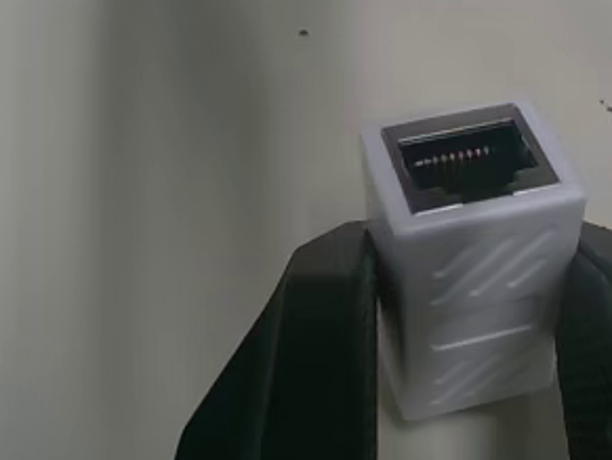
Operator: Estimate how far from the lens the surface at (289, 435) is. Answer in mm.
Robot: Maybe 66 mm.
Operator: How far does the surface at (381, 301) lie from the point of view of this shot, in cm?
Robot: Looks like 9.4 cm.
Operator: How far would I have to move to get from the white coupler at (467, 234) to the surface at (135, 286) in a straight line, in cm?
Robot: roughly 4.9 cm
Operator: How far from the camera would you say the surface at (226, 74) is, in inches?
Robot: Depth: 5.1 in.
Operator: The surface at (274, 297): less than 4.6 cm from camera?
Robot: No
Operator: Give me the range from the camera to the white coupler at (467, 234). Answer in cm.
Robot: Depth: 8.1 cm.
